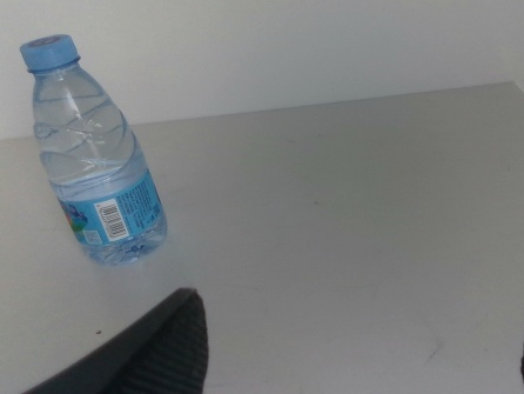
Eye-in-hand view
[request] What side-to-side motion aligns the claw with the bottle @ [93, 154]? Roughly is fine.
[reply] My estimate is 17 cm to the left.
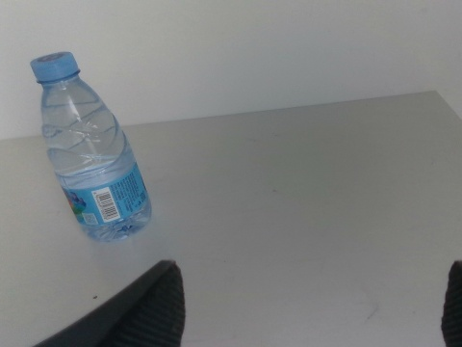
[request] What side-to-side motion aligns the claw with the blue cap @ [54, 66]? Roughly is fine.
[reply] My estimate is 19 cm to the left.
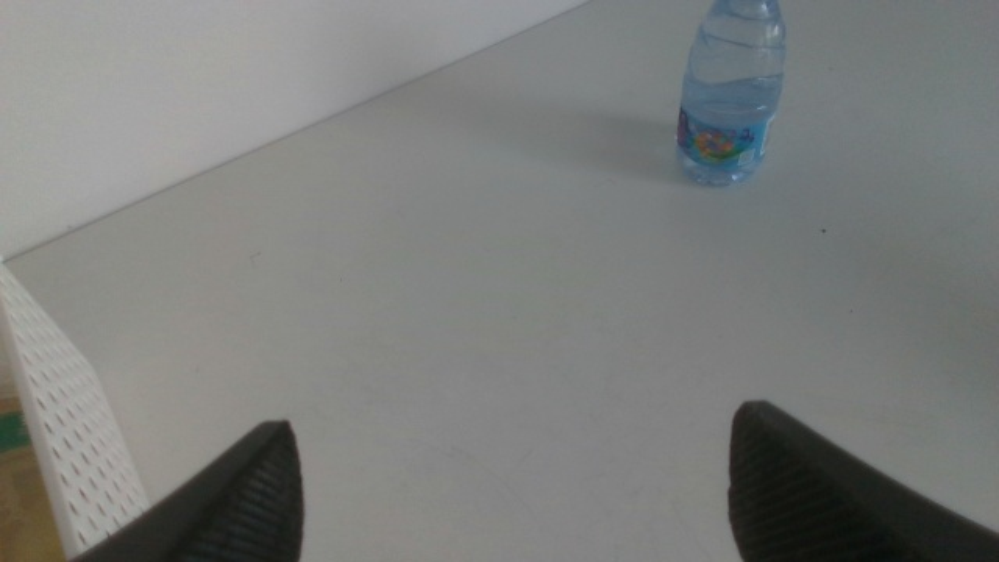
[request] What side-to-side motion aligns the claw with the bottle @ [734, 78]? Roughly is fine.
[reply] My estimate is 14 cm to the right.
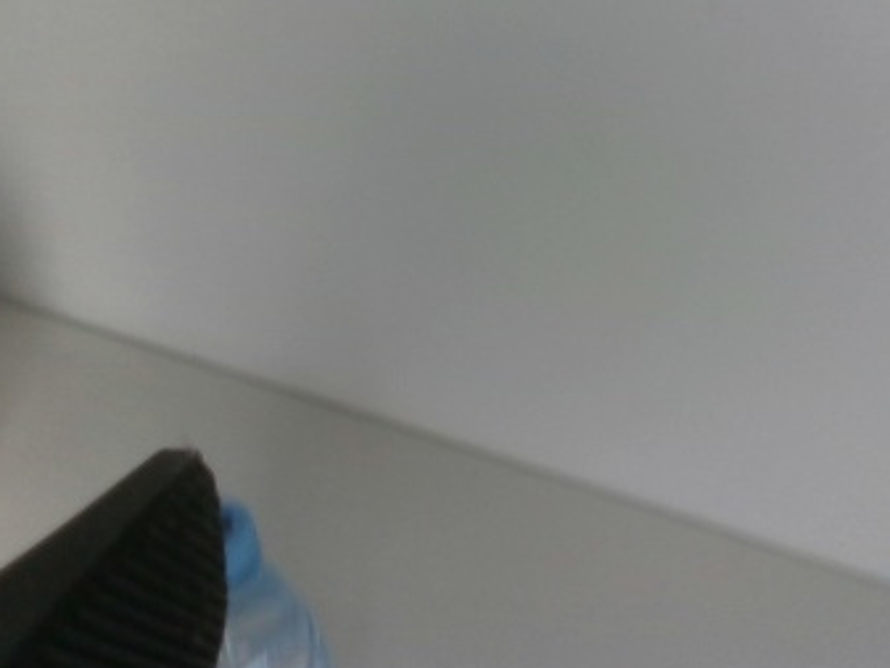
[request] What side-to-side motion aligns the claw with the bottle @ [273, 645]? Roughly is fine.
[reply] My estimate is 9 cm to the left.
